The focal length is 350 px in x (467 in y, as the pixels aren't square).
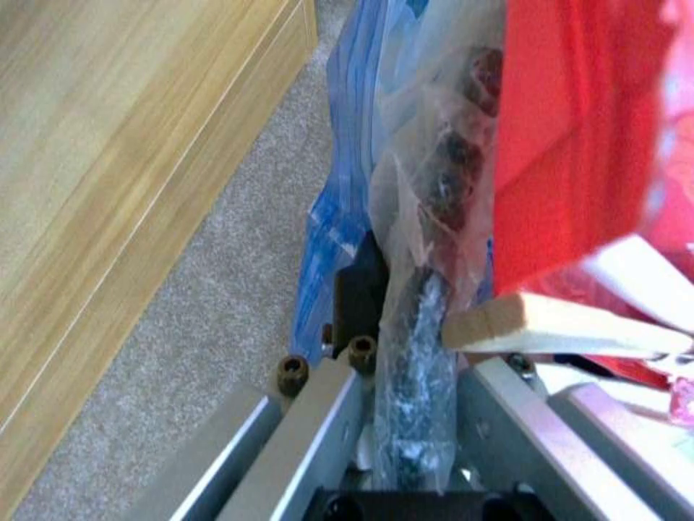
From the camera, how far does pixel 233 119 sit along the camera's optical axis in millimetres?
365

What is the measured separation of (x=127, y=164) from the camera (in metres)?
0.325

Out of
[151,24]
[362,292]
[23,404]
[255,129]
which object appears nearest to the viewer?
[362,292]

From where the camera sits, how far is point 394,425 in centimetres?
8.7

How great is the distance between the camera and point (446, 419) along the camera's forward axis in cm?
8.9

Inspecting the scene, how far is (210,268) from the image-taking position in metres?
0.407

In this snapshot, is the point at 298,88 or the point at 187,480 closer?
the point at 187,480

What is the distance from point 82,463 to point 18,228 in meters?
0.199

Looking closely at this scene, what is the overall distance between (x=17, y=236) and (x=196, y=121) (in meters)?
0.178

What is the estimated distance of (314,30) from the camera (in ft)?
1.356

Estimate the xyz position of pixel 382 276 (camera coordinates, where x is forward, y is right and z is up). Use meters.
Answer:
(0.124, 0.013, -0.003)

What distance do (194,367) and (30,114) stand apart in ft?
0.799

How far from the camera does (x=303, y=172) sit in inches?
16.56

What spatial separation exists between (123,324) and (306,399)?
0.373 metres

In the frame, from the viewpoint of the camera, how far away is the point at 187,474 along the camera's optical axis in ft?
0.221

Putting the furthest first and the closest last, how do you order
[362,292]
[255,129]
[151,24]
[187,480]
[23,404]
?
[255,129], [151,24], [23,404], [362,292], [187,480]

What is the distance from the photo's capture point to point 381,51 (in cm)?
12.9

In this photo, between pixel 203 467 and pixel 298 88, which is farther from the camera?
pixel 298 88

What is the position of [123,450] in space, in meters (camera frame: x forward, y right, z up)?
(0.383, -0.243, -0.154)

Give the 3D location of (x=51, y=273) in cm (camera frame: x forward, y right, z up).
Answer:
(31.2, -26.4, -0.6)

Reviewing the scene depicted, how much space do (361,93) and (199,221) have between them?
32.0 cm

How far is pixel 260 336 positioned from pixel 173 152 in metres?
0.169

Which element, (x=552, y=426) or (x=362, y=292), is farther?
(x=362, y=292)
